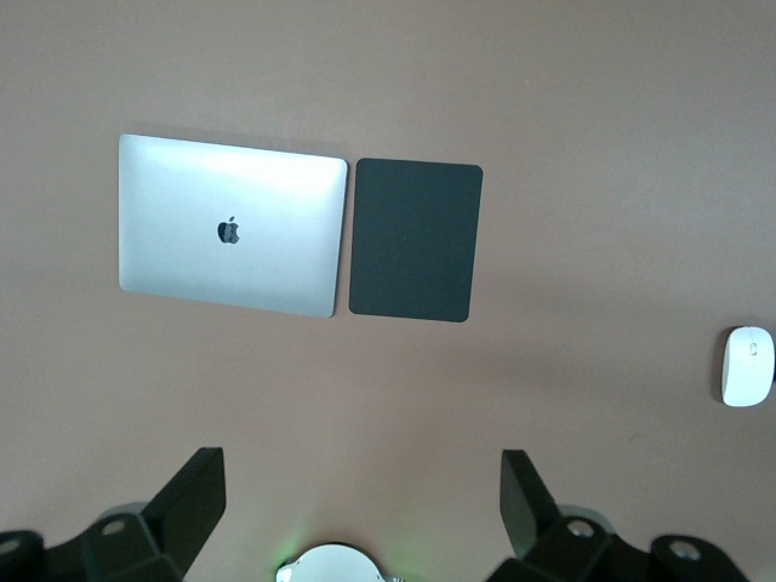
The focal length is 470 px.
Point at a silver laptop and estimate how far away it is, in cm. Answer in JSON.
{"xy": [230, 224], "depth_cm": 62.8}
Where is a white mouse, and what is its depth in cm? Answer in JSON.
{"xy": [747, 369], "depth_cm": 61.2}
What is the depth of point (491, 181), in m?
0.607
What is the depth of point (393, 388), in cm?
66.9
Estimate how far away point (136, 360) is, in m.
0.680
